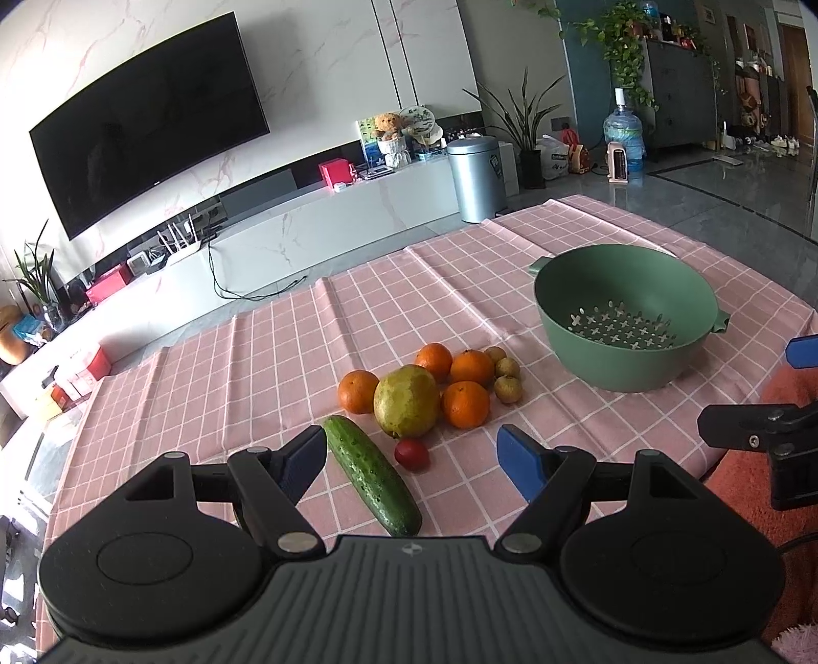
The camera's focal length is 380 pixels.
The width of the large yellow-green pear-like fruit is 62 millimeters.
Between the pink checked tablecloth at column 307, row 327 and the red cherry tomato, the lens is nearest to the red cherry tomato.
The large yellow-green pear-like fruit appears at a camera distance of 340 millimeters.
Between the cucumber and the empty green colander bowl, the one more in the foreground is the cucumber.
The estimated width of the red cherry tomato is 31 millimeters.
